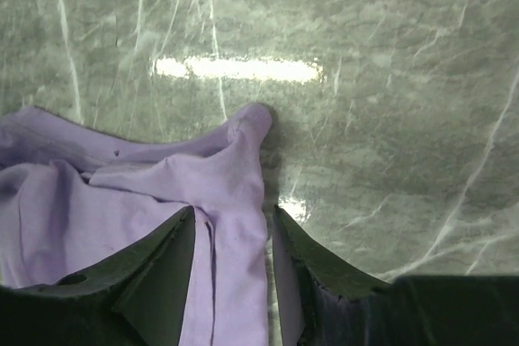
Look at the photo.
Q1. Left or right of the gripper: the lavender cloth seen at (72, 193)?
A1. left

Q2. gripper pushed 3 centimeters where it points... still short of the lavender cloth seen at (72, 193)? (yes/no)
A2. yes

